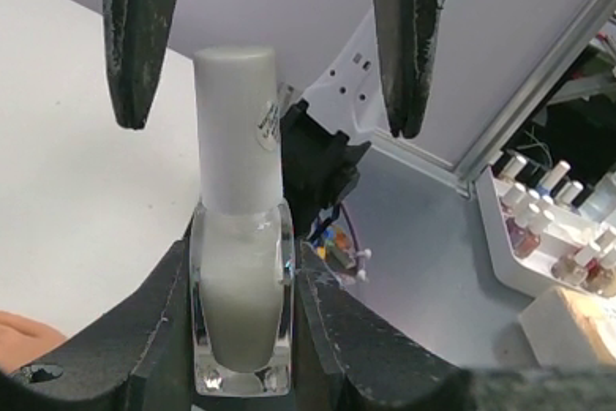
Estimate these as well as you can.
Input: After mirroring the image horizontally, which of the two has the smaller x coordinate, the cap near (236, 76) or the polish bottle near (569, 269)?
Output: the polish bottle
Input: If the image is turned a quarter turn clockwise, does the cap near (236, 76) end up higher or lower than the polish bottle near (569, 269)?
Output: higher
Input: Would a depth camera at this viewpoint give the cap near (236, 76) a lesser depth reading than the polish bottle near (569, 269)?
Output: yes
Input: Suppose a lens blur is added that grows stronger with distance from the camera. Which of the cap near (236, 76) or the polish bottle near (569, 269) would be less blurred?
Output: the cap
